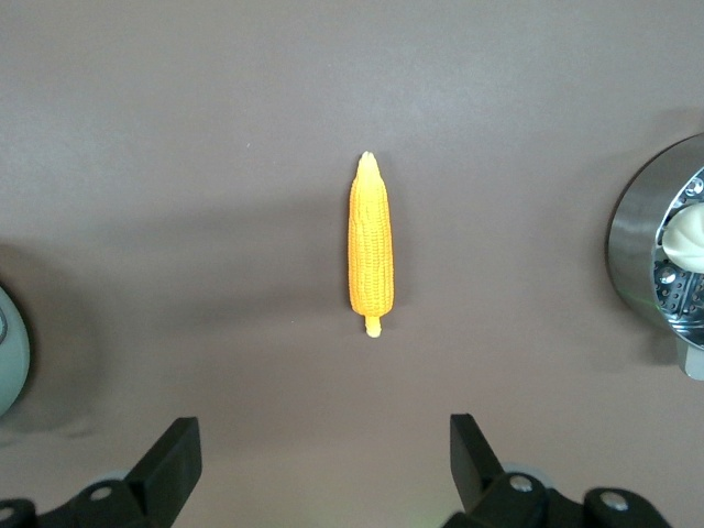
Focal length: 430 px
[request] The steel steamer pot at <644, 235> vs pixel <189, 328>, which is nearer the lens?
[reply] steel steamer pot at <644, 235>
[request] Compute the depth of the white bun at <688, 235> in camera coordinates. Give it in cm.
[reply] 47.0
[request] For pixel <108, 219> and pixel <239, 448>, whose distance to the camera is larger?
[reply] pixel <239, 448>
